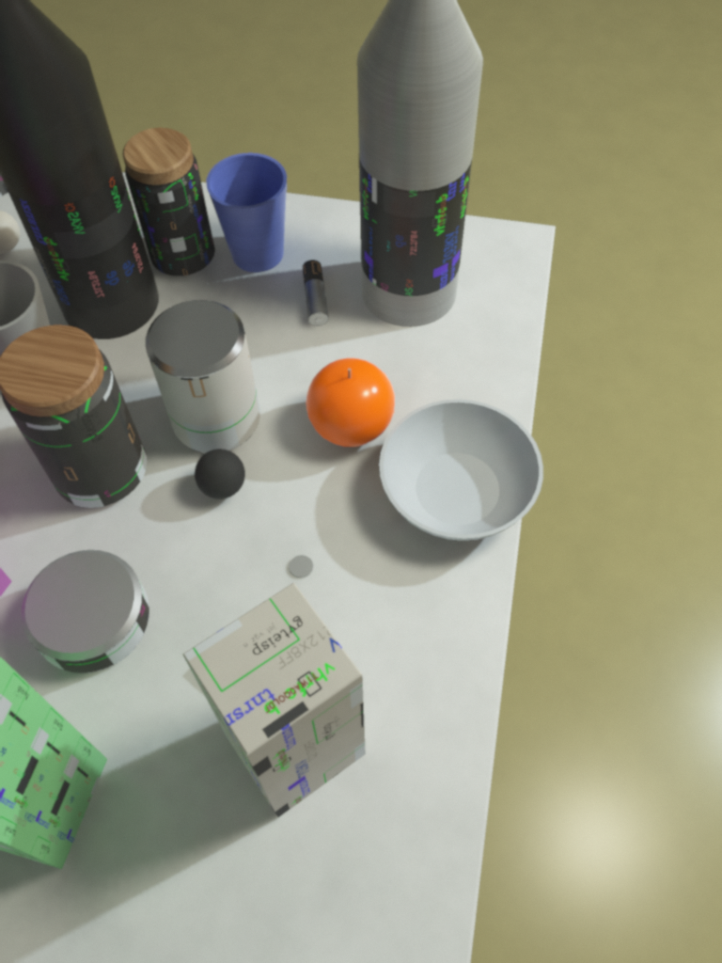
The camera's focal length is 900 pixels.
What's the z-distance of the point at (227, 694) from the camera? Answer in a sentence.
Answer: It's 46.3 centimeters away.
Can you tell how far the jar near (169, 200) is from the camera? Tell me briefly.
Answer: 75.6 centimeters from the camera.
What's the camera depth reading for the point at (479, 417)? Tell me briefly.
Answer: Maybe 72.0 centimeters.
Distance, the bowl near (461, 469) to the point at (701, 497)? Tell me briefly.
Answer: About 81.6 centimeters, straight-line.
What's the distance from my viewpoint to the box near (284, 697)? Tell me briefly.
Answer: Depth: 46.2 centimeters.
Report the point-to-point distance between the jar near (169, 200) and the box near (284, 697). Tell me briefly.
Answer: Looks like 47.2 centimeters.
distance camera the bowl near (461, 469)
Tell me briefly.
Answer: Depth: 72.2 centimeters.
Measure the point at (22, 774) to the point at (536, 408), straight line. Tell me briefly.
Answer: Looks like 114.5 centimeters.
